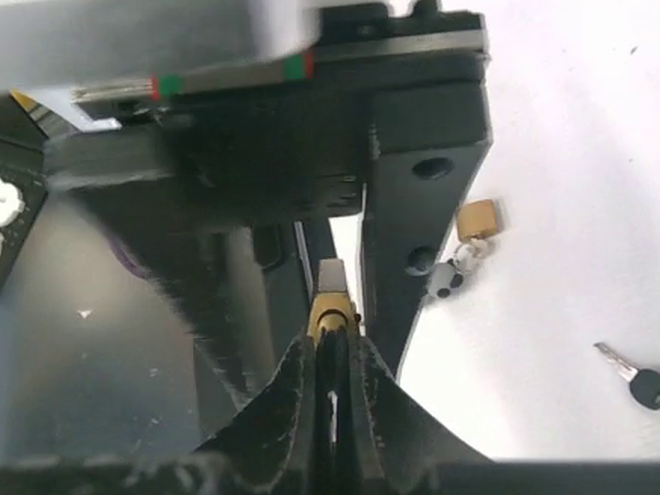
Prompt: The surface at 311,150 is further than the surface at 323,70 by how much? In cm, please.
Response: 2.4 cm

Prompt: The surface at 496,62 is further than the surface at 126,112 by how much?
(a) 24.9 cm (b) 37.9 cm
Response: (b)

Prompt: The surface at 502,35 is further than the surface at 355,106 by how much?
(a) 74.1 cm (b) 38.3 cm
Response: (b)

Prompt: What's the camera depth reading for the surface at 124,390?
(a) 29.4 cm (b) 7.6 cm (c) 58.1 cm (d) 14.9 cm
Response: (c)

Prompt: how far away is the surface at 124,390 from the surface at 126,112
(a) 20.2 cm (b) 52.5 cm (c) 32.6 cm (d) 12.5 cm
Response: (b)

